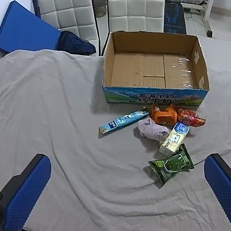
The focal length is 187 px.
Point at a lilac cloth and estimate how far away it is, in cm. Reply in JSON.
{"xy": [151, 131], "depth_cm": 52.4}
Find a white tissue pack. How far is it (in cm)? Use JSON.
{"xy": [174, 138], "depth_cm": 50.2}
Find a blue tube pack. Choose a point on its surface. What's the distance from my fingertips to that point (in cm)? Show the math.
Where the fingertips would meet: at (126, 149), depth: about 13.1 cm
Blue tube pack: at (121, 122), depth: about 57.2 cm
Ahead = object depth - fingertip depth = 57.2 - 13.1 = 44.1 cm
Right of the fingertips: about -1.6 cm
Down from the fingertips: about 3.2 cm
Total distance = sqrt(ahead^2 + right^2 + down^2) = sqrt(44.1^2 + (-1.6)^2 + 3.2^2) = 44.2 cm
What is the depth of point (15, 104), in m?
0.624
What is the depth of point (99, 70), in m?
0.708
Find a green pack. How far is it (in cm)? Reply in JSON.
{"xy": [171, 165], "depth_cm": 47.7}
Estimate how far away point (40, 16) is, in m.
1.046
